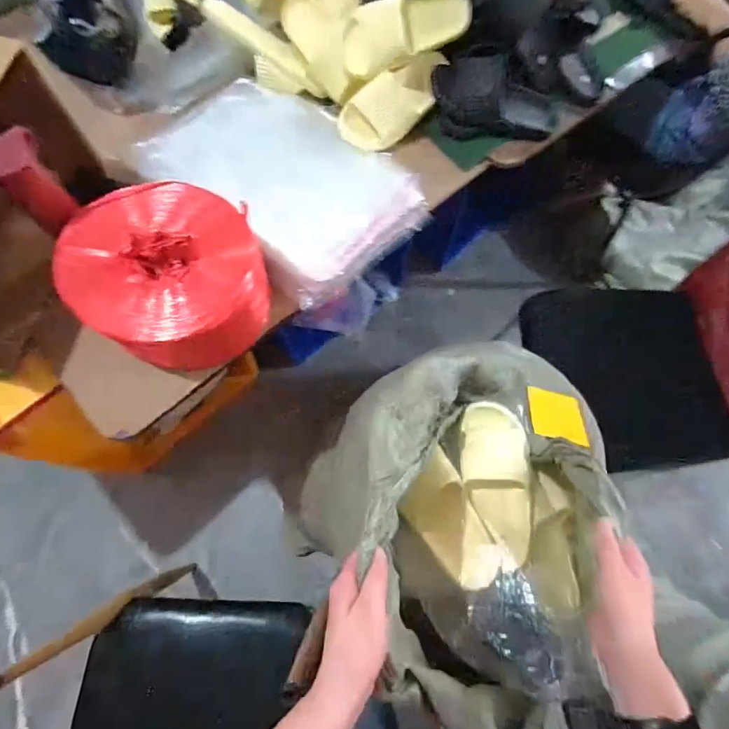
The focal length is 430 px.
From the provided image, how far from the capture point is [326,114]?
0.84 m

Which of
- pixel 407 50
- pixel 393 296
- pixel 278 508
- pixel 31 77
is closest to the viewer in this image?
pixel 31 77

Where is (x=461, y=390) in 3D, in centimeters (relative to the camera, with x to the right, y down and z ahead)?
(15.2, 4.1, 66.6)

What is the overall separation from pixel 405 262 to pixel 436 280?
5.24 inches

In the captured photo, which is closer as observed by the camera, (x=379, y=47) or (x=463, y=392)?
(x=463, y=392)

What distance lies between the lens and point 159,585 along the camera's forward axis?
46.85 inches

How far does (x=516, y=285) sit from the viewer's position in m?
1.55

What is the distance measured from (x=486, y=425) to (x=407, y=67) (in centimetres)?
67.2

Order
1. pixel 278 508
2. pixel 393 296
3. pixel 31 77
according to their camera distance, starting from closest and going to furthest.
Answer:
pixel 31 77 < pixel 278 508 < pixel 393 296

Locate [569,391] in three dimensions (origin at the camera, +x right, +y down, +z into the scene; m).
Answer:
(0.349, 0.046, 0.724)

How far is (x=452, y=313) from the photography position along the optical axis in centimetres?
157.7

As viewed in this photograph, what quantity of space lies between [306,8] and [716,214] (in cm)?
176.6

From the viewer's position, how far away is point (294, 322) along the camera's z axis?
4.502 feet

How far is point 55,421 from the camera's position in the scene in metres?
1.05

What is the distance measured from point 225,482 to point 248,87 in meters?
1.06

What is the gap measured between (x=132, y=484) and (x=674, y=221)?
216.8 cm

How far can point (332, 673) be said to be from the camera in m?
0.34

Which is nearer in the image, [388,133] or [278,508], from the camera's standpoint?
[388,133]

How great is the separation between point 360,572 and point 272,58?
0.94 meters

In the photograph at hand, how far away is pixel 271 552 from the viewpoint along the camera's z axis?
122.5 cm

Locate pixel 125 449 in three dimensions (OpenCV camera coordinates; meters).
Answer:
(-0.662, 0.239, 1.210)

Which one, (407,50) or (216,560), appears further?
(216,560)

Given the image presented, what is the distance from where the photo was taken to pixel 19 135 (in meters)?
0.59
